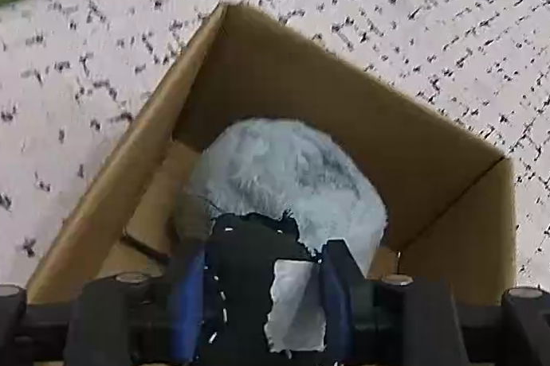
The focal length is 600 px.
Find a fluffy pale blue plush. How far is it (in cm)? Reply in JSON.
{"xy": [272, 169], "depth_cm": 22.9}
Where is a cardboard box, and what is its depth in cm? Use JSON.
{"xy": [444, 186], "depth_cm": 28.1}
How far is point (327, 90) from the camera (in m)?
0.27
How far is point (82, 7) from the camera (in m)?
0.33
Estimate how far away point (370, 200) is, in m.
0.25
